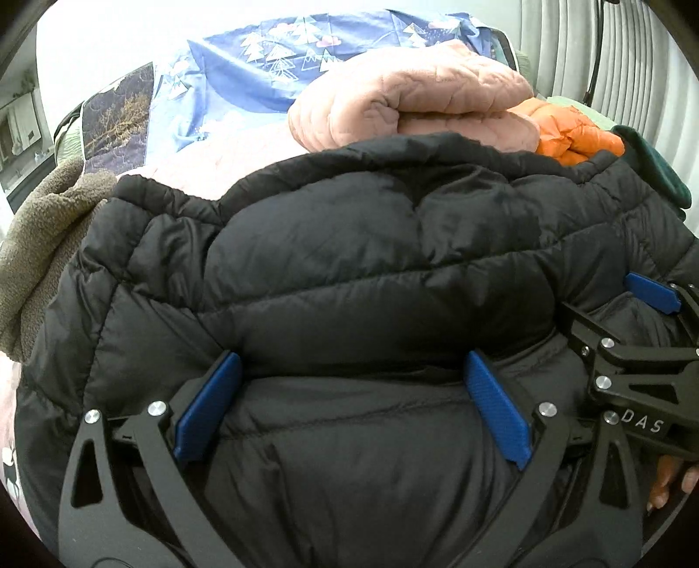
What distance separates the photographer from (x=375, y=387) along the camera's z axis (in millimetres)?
98

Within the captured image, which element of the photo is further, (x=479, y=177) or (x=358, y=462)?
(x=479, y=177)

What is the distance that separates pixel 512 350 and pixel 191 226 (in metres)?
0.17

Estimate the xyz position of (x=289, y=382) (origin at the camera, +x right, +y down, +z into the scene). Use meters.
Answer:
(-0.025, 0.043, 0.104)

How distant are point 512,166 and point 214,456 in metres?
0.21

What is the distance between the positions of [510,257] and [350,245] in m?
0.07

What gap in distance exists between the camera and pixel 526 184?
0.12 m

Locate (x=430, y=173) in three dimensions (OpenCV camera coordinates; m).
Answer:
(0.040, -0.052, 0.123)

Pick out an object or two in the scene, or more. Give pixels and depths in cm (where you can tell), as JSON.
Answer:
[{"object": "black puffer jacket", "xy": [371, 262], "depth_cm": 10.0}, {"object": "brown fleece", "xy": [39, 245]}]

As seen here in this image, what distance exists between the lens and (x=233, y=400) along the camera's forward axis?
9.6 centimetres

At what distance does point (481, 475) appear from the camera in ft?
0.20

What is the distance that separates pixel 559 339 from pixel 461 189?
9.1 cm

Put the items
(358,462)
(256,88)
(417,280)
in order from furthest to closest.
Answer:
(256,88) > (417,280) > (358,462)

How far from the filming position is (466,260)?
101 millimetres

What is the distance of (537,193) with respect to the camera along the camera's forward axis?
0.383ft

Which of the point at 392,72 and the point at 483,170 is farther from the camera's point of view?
the point at 392,72

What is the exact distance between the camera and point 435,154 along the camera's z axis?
11.9 cm

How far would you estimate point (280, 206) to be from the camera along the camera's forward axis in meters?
0.12
